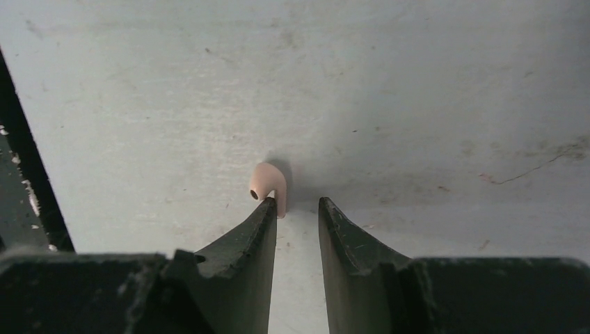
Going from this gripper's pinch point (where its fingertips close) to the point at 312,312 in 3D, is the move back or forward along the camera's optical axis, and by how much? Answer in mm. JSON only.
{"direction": "forward", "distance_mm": 33}

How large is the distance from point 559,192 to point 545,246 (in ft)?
0.094

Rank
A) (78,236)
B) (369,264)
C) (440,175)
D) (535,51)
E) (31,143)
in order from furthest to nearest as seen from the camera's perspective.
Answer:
(78,236), (31,143), (440,175), (535,51), (369,264)

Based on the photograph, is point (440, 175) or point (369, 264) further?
point (440, 175)

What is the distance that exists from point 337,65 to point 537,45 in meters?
0.074

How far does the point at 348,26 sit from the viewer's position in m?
0.118

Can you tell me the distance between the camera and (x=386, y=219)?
0.488ft

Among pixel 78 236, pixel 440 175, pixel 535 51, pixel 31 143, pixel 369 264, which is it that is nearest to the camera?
pixel 369 264

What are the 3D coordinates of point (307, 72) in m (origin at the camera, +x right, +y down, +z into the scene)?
(0.004, -0.040, 0.128)

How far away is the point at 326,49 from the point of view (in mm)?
123

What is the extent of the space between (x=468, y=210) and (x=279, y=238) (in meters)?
0.095

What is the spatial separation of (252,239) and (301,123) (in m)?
0.064

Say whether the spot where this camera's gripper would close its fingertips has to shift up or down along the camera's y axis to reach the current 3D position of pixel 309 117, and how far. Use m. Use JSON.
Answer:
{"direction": "up", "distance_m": 0.041}

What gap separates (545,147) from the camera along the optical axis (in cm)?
12.3

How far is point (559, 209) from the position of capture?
5.20 inches

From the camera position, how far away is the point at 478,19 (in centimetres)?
11.0

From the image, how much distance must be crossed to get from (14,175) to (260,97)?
0.163 metres

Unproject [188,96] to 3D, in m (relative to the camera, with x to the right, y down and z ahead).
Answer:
(-0.051, -0.034, 0.142)

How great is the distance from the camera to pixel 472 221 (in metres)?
0.141

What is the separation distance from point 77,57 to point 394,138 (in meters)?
0.155

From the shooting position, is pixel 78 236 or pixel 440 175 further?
pixel 78 236

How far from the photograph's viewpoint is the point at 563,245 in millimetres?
138

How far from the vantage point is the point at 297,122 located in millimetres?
137

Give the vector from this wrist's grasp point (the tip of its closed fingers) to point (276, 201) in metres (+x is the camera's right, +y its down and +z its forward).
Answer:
(-0.010, -0.001, 0.003)

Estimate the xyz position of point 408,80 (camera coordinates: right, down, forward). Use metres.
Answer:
(0.046, -0.036, 0.122)

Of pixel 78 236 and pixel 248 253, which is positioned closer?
pixel 248 253

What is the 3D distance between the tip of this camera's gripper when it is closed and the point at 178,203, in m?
0.068
